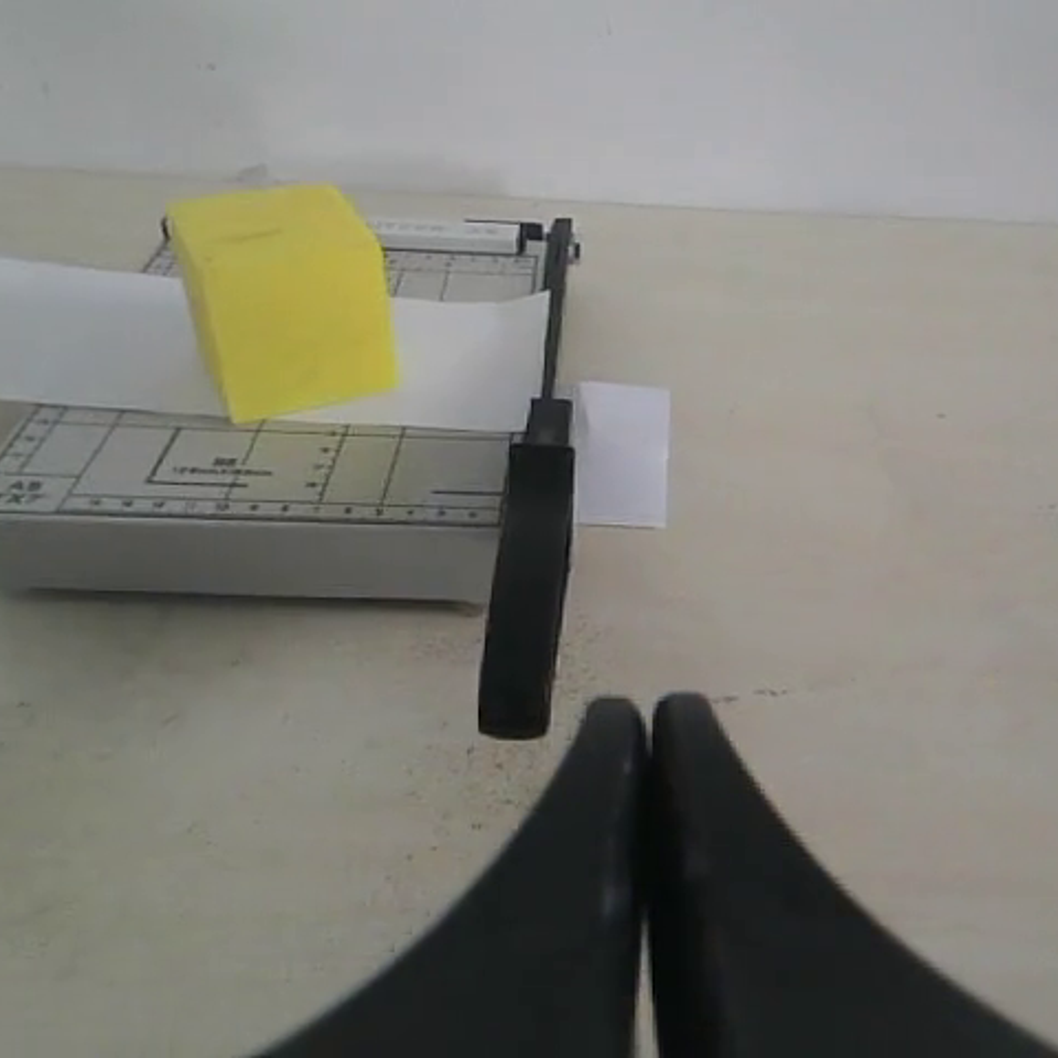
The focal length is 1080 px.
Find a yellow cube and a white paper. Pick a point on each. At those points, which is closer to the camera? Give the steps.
Yellow cube: at (285, 263), depth ~ 37.4 cm
White paper: at (622, 419), depth ~ 47.8 cm
Depths: 37.4 < 47.8
Closer to the camera: yellow cube
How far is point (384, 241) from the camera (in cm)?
51.0
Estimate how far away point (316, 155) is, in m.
0.647
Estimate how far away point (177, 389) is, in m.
0.407
